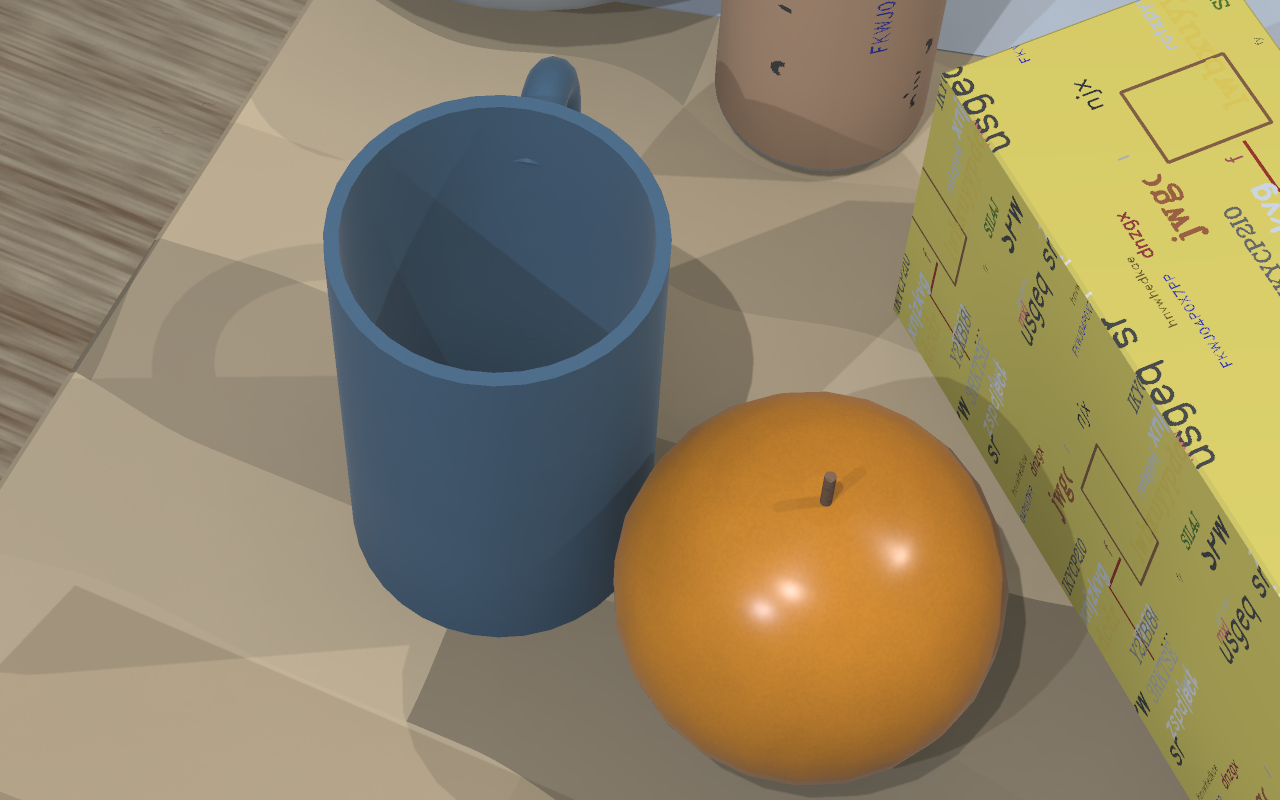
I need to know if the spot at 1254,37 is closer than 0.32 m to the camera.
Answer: no
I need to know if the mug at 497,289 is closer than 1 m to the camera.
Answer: yes
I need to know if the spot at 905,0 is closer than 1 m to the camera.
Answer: yes
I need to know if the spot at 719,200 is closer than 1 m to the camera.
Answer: yes
